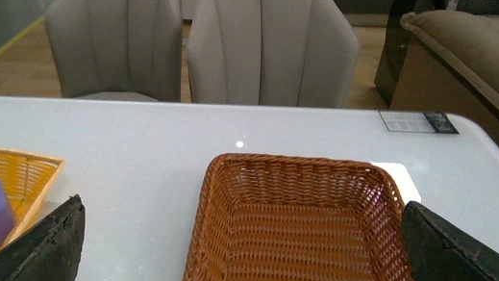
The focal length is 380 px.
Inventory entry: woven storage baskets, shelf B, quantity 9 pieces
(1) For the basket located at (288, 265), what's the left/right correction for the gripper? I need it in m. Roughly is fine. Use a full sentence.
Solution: Compared with the fingertips, the basket located at (288, 265) sits off to the side by 0.09 metres right.
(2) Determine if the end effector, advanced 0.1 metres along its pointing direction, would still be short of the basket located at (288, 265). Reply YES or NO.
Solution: YES
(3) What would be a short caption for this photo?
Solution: Robot gripper above a tabletop
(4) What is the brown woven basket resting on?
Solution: The brown woven basket is resting on the white table.
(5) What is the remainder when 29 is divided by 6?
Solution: The remainder is 5, because 6 times 4 is 24 and 29 minus 24 is 5.
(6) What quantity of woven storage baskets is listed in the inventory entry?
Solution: 9 pieces
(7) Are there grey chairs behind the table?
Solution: Yes, there are.
